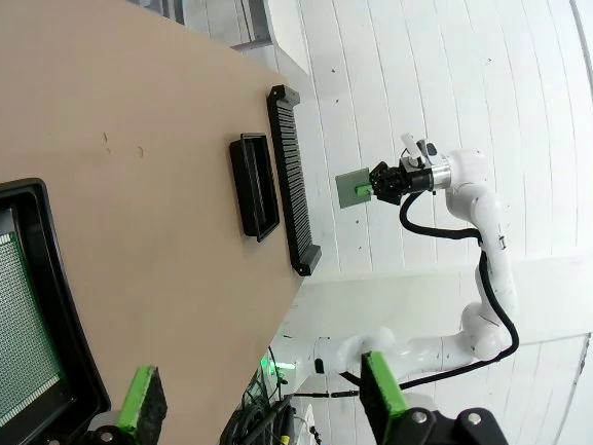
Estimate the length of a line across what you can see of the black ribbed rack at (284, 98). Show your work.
Physical span: about 47.7 cm
Edges: (281, 85), (307, 274)
Span in the image = sqrt((307 - 281)^2 + (274 - 85)^2) = 191 px
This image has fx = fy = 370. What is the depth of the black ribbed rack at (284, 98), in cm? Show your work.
Depth = focal length * physical span / span in the image = 370 * 47.7 / 191 = 92.4 cm
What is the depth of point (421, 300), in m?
2.017
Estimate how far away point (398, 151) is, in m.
1.918
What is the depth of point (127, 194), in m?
0.355
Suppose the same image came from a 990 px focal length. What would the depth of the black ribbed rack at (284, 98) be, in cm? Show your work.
Depth = focal length * physical span / span in the image = 990 * 47.7 / 191 = 247.2 cm
